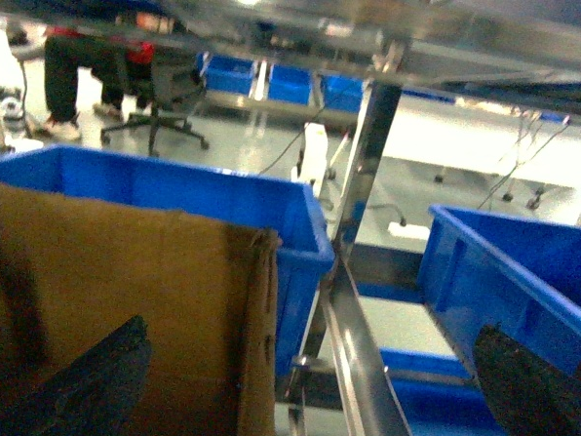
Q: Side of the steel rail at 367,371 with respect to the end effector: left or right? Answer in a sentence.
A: To reach the steel rail at 367,371, the hand has to go right.
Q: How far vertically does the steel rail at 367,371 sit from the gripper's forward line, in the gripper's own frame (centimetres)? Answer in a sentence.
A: Viewed through the wrist-mounted camera, the steel rail at 367,371 is displaced vertically from the gripper's boresight by 30.9 centimeters down.
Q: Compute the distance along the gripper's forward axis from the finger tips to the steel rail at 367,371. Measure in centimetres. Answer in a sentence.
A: Moving straight along its axis, the tool tip reaches the level of the steel rail at 367,371 after 26.0 centimeters.
